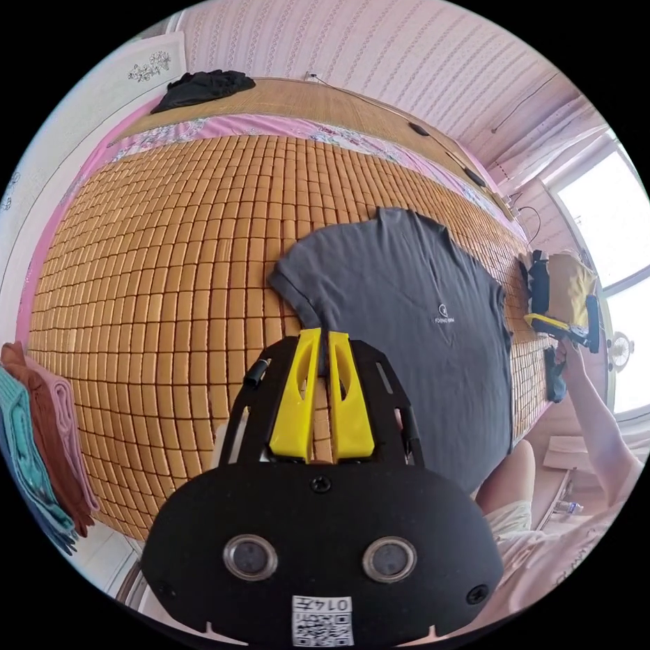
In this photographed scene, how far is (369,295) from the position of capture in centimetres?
39.9

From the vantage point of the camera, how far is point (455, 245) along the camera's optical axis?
548mm

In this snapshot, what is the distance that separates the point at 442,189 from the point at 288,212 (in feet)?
2.531

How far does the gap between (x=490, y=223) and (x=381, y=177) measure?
0.762 meters

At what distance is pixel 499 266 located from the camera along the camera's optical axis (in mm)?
664

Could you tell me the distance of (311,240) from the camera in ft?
1.251

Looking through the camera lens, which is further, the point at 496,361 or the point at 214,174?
the point at 496,361

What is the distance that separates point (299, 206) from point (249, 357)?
0.354m

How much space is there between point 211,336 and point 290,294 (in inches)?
6.15

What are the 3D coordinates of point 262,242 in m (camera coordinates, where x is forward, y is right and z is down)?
(0.364, -0.125, -0.167)

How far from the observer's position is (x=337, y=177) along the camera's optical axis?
48.4 centimetres

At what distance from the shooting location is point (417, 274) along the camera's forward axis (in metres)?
0.461

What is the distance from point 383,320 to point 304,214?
0.297 metres

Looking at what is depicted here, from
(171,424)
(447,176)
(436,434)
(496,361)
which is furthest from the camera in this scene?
(447,176)

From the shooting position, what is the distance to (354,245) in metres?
0.417

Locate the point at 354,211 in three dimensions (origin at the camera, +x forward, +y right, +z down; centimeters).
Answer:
(45.8, 7.7, -29.6)

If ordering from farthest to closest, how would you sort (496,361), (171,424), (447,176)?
1. (447,176)
2. (496,361)
3. (171,424)

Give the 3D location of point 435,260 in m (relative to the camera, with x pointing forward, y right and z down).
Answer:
(0.501, 0.324, -0.192)

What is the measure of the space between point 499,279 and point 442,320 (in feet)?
1.721

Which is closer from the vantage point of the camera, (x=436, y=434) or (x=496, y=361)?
(x=436, y=434)

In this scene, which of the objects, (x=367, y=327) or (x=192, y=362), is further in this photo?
(x=367, y=327)

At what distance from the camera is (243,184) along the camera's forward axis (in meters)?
0.389

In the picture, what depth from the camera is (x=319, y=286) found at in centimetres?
35.9
